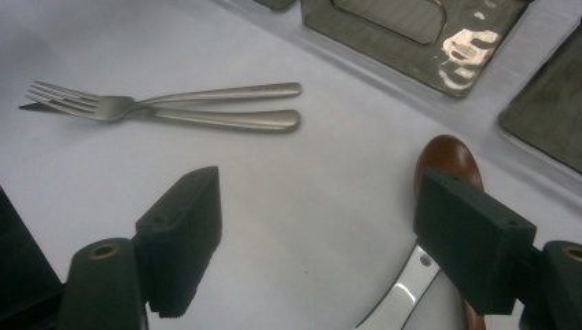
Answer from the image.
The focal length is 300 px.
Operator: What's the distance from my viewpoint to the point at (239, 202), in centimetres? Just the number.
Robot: 18.9
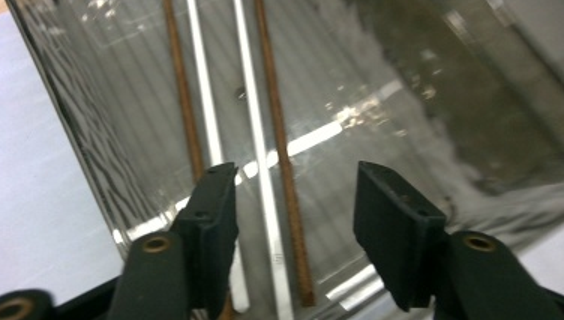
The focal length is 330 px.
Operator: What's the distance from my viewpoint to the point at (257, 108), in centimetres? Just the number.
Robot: 19.4
